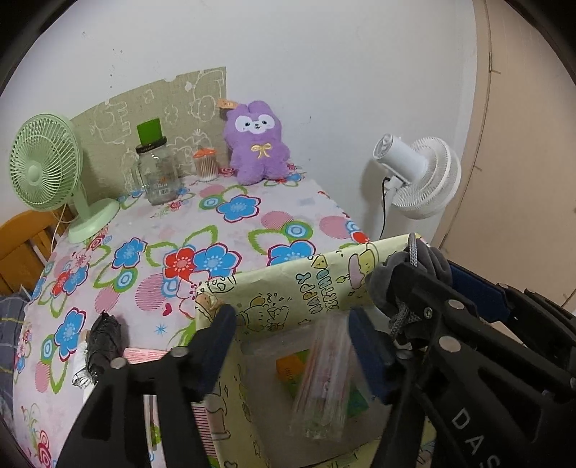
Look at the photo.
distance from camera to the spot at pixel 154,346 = 7.8 inches
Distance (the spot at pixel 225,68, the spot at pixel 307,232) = 18.2 inches
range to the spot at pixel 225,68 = 15.2 inches
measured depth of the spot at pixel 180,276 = 10.9 inches
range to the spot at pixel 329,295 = 7.3 inches
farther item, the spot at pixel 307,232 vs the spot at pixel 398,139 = the spot at pixel 398,139
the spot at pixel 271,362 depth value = 7.3 inches
